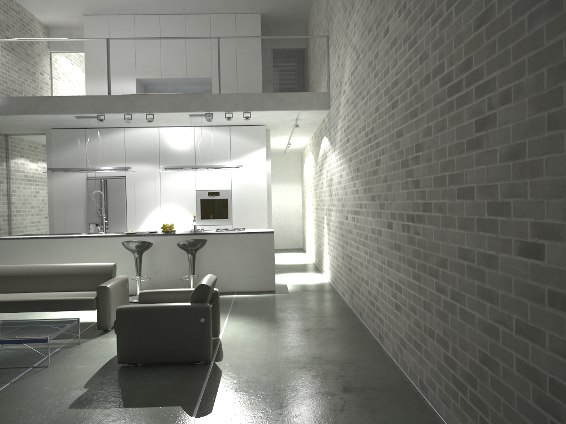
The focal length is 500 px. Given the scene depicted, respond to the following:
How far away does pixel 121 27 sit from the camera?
11.9 m

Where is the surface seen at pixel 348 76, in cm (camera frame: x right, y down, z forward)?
(86, -178, 660)

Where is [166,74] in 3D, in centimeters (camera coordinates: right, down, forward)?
(-278, -328, 1197)

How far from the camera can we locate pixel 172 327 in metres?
4.44

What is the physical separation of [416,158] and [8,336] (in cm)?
393

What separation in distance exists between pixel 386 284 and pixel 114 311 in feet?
10.4

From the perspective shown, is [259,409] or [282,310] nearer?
[259,409]

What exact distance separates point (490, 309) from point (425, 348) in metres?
1.17

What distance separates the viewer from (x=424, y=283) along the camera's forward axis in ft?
11.7

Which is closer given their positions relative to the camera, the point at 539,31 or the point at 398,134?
the point at 539,31

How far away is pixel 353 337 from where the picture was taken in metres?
5.26

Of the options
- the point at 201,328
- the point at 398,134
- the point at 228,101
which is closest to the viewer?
the point at 398,134

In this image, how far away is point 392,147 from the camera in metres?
4.42

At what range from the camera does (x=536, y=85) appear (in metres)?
2.06

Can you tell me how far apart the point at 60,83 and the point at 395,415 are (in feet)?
40.3

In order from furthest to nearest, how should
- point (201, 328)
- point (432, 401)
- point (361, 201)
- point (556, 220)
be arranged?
point (361, 201) → point (201, 328) → point (432, 401) → point (556, 220)

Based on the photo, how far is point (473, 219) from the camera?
2.71m

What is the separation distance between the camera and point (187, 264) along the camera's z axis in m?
8.05

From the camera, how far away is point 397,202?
169 inches

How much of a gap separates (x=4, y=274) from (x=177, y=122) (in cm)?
429

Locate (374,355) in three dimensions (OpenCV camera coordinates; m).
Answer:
(0.85, 1.33, 4.65)

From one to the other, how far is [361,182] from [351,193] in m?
0.65

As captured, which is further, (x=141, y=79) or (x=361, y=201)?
(x=141, y=79)
